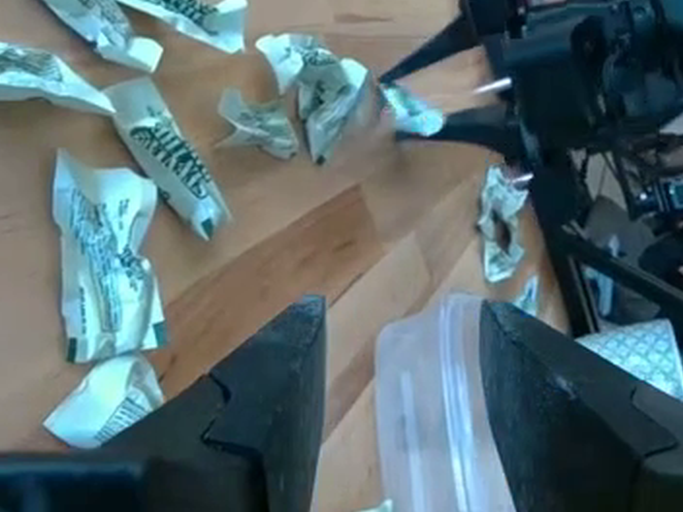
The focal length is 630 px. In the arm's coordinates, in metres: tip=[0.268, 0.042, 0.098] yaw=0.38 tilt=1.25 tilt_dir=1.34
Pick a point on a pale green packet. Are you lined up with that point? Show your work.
Pale green packet: pixel (101, 196)
Going straight down, the gripper lands at: (29, 411)
Error right in the image ≈ 0.000 m
Error up in the image ≈ 0.062 m
Image right, in the arm's axes = (cos(yaw), sin(yaw)) = (cos(0.38), sin(0.38)) = (0.929, 0.371)
Image up, in the arm's axes = (-sin(yaw), cos(yaw)) = (-0.371, 0.929)
Move = error right × image right + error up × image up = 0.000 × (0.929, 0.371) + 0.062 × (-0.371, 0.929) = (-0.023, 0.058) m
New position = tip + move = (0.268, 0.042) + (-0.023, 0.058) = (0.245, 0.100) m
Length of the move = √((-0.023)² + 0.058²) = 0.062 m
Lined up (within 0.02 m)? 0.062 ≥ 0.02, so no
